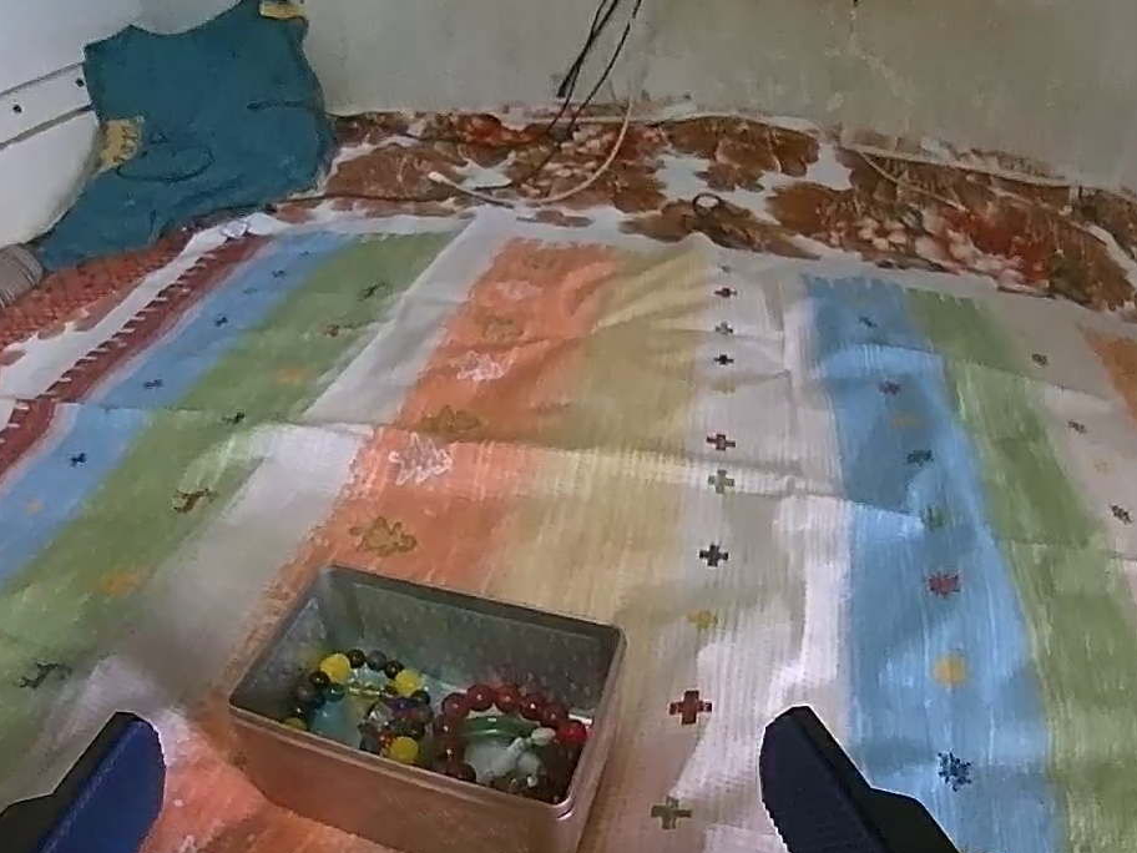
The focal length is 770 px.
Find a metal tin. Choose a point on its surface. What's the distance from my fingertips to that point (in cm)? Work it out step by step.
Where the fingertips would meet: at (481, 728), depth ≈ 12.9 cm
Metal tin: at (465, 637), depth ≈ 34.2 cm
Ahead = object depth - fingertip depth = 34.2 - 12.9 = 21.3 cm
Right of the fingertips ≈ -0.5 cm
Down from the fingertips ≈ 1.8 cm
Straight-line distance = √(ahead² + right² + down²) = √(21.3² + (-0.5)² + 1.8²) = 21.4 cm
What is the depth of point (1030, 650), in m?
0.342
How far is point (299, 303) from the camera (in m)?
0.708
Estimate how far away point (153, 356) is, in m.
0.665
